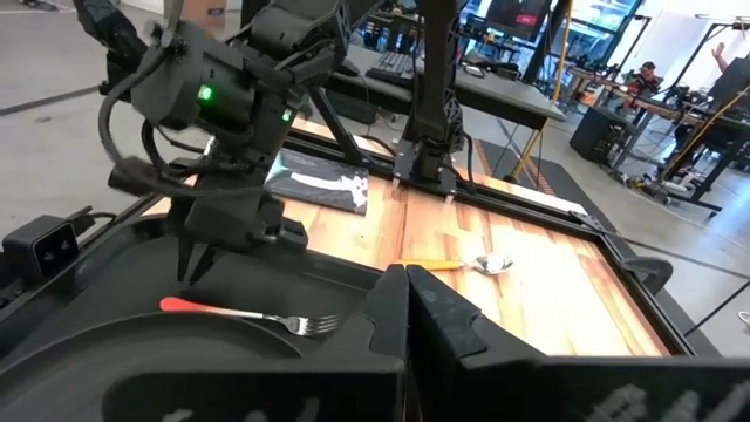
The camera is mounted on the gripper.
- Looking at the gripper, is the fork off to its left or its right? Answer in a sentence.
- The lateral correction needed for the fork is to the left.
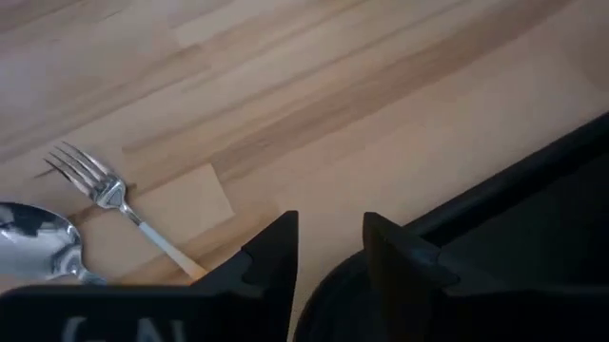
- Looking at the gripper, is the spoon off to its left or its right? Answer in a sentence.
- The lateral correction needed for the spoon is to the left.
